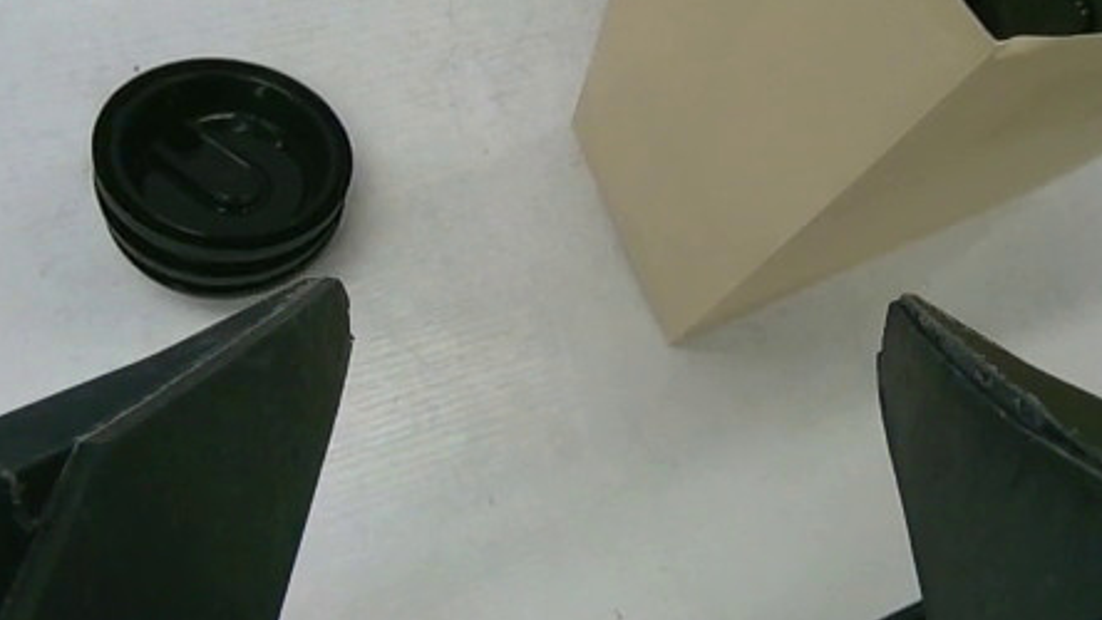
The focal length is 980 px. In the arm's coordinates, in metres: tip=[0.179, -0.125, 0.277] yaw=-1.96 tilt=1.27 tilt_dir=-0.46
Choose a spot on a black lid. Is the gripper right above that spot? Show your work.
Black lid: pixel (219, 155)
Going straight down, the gripper lands at: (493, 473)
Gap right in the image ≈ -0.116 m
Gap up in the image ≈ 0.111 m
Image right, in the arm's axes = (cos(yaw), sin(yaw)) = (cos(-1.96), sin(-1.96)) = (-0.379, -0.925)
Image up, in the arm's axes = (-sin(yaw), cos(yaw)) = (0.925, -0.379)
Move = gap right × image right + gap up × image up = -0.116 × (-0.379, -0.925) + 0.111 × (0.925, -0.379) = (0.147, 0.065) m
New position = tip + move = (0.179, -0.125) + (0.147, 0.065) = (0.326, -0.060) m
Length of the move = √(0.147² + 0.065²) = 0.161 m
Lined up (within 0.02 m)? 0.161 ≥ 0.02, so no
